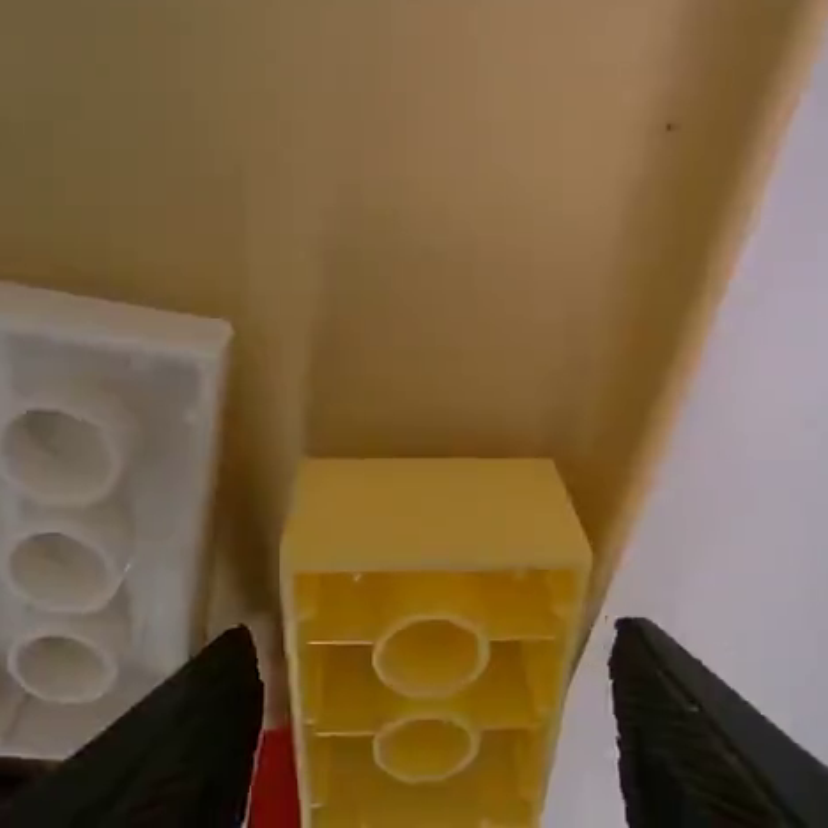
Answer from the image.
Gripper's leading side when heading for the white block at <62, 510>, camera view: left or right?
Left.
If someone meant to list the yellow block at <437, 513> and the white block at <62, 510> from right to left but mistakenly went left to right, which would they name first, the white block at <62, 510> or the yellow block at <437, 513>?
The white block.
